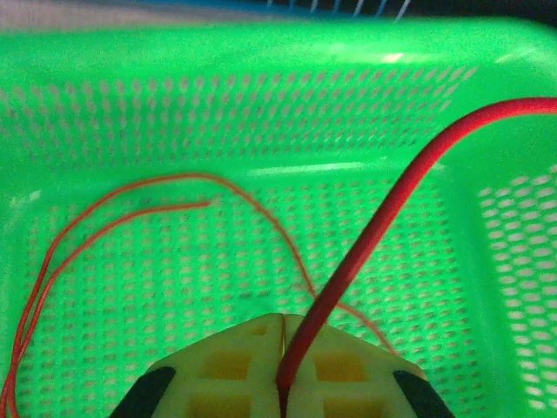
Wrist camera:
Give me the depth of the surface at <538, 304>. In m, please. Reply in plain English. Depth: 0.193 metres.
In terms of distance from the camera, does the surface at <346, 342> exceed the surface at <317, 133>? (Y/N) N.
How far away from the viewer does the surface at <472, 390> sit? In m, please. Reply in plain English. Approximately 0.210 metres.
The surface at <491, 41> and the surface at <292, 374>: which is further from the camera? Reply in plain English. The surface at <491, 41> is farther.
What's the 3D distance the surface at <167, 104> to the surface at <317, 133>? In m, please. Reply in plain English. Approximately 0.087 metres.
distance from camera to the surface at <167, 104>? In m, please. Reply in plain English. I'd say 0.167 metres.
